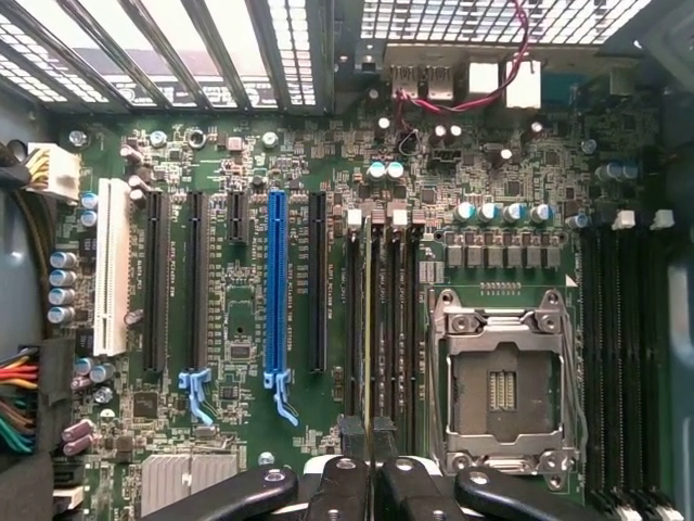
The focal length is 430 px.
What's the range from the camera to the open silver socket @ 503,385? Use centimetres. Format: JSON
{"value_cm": 22.1}
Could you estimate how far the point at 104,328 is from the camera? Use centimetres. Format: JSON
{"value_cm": 20.6}
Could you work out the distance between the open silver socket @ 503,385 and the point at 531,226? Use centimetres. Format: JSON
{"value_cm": 8.5}
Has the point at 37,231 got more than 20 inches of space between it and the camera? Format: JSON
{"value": false}
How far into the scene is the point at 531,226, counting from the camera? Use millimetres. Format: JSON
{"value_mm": 227}
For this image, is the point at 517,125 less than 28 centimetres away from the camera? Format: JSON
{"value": true}
